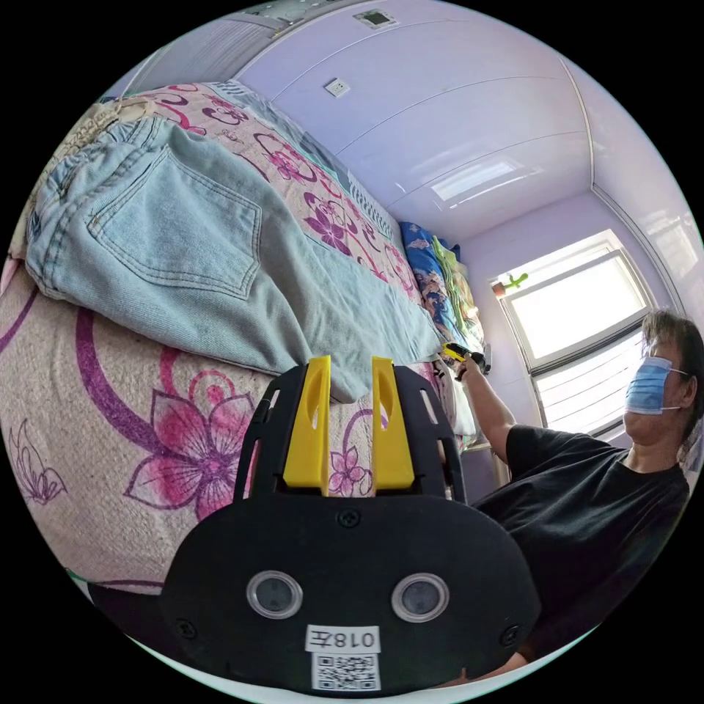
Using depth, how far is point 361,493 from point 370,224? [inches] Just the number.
38.9
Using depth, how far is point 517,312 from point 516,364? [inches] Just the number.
16.9
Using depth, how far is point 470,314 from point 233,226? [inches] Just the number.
50.0
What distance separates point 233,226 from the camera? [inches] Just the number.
7.0
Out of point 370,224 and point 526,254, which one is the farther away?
point 526,254
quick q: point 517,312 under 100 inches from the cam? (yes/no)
Yes.
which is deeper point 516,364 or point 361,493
point 516,364
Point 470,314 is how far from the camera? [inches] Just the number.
44.2
